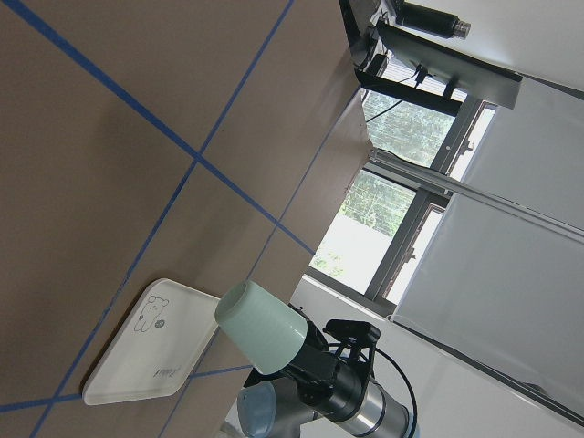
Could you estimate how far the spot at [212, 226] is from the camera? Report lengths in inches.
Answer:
Approximately 29.7 in.
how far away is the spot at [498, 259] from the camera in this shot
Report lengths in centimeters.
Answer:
Approximately 237.1 cm.
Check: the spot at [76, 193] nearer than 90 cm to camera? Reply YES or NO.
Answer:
YES.
